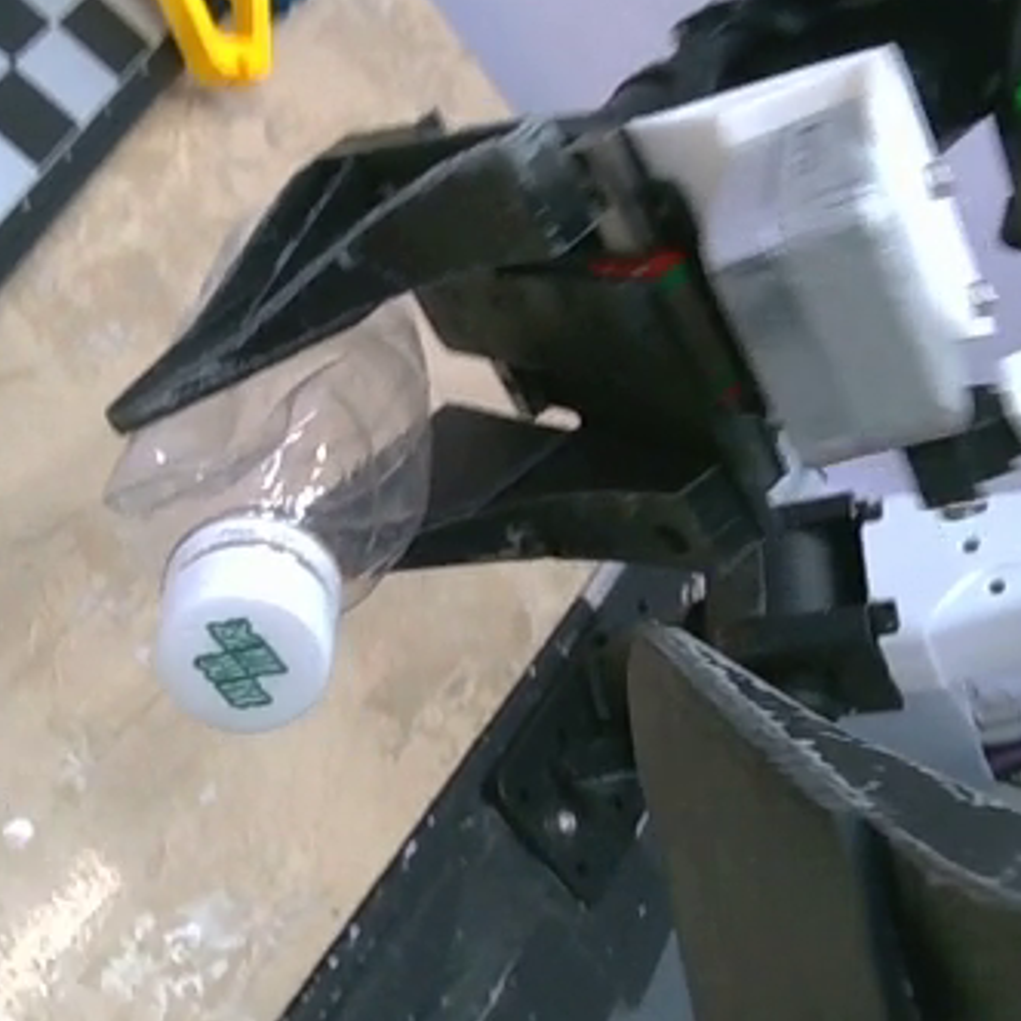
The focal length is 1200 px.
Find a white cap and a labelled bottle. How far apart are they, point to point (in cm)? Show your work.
White cap: pixel (247, 625), depth ≈ 19.2 cm
Labelled bottle: pixel (281, 490), depth ≈ 21.8 cm
Difference in the image plane ≈ 2.1 cm
Depth difference = 21.8 - 19.2 = 2.6 cm
Total distance = √(difference in the image plane² + depth difference²) = √(2.1² + 2.6²) = 3.3 cm
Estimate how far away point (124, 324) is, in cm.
48.4
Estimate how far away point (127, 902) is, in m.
0.388
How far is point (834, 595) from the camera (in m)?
0.451
